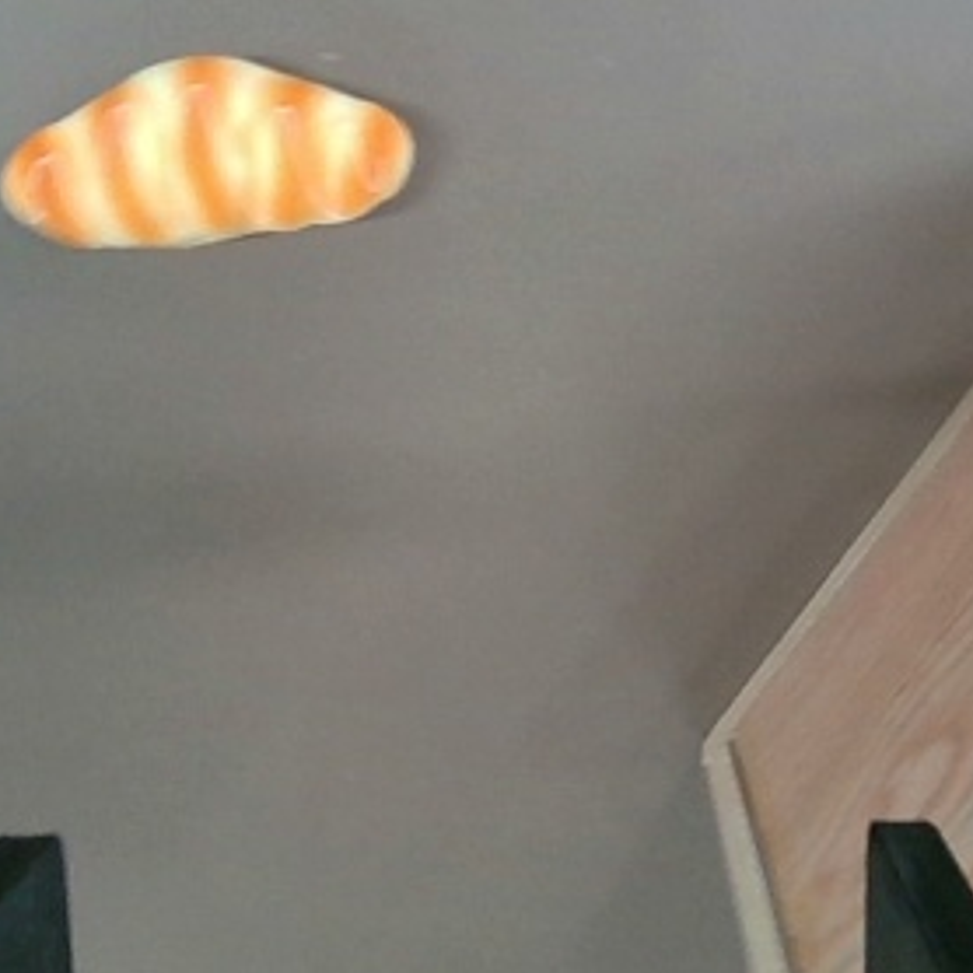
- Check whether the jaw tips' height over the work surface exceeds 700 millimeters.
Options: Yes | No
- No
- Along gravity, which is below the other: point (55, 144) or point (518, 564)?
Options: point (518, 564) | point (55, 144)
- point (518, 564)
